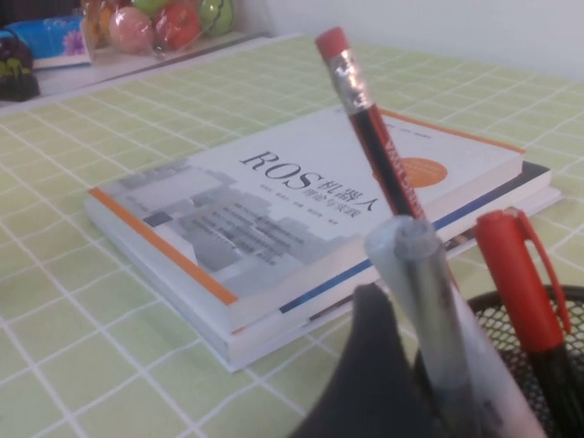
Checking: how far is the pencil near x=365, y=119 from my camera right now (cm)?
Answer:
The pencil near x=365, y=119 sits about 12.8 cm away.
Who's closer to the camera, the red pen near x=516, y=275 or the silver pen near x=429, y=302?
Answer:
Should be the silver pen.
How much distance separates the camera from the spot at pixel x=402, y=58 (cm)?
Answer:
79.9 cm or so.
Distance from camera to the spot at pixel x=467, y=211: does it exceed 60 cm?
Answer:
No
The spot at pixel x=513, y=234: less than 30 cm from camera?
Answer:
Yes
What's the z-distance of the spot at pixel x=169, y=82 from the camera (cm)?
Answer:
Roughly 77.6 cm.
